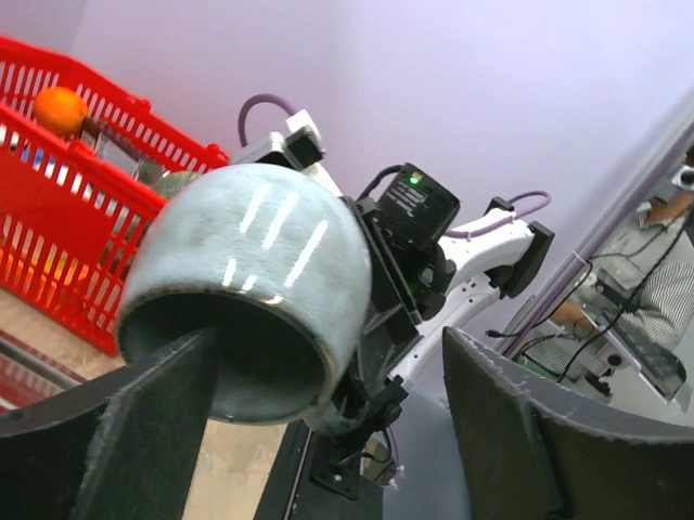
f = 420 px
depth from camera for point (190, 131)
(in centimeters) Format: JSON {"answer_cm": 81.1}
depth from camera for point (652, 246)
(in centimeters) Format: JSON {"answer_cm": 138.6}
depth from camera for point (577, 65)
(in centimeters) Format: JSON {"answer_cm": 69.7}
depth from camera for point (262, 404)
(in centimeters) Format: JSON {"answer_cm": 17.1}
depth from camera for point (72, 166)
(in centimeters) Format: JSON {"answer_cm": 44.5}
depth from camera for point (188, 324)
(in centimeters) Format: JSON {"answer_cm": 16.8}
